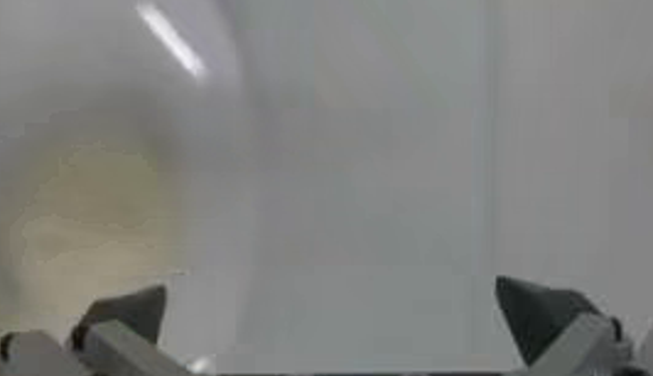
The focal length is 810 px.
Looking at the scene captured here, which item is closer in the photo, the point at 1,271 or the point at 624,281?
the point at 1,271

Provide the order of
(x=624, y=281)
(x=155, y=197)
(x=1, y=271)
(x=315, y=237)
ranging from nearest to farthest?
(x=1, y=271) < (x=155, y=197) < (x=315, y=237) < (x=624, y=281)

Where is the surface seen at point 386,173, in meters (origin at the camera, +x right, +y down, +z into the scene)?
(0.034, -0.009, 0.473)

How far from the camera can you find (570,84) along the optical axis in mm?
517

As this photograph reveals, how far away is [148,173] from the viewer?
1.226ft

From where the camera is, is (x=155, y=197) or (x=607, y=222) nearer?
(x=155, y=197)

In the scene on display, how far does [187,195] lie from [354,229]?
0.362 ft

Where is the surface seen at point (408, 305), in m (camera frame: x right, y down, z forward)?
(0.048, 0.068, 0.483)

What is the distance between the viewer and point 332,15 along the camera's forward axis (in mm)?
450

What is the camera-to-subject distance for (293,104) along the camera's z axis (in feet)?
1.42

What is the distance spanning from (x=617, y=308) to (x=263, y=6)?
0.28 m

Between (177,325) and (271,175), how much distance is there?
0.09 m

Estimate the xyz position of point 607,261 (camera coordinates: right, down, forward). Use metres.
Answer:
(0.171, 0.044, 0.503)

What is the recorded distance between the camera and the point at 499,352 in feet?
1.75

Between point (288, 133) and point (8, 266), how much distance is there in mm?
158

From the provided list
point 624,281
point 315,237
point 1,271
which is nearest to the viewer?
point 1,271

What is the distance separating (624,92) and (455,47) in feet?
0.35

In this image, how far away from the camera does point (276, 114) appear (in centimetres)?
42.5

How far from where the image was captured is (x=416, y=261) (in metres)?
0.49

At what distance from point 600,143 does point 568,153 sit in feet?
0.07

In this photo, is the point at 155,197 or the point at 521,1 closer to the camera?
the point at 155,197

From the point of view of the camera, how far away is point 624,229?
19.47 inches

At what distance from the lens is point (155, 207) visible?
37.6cm
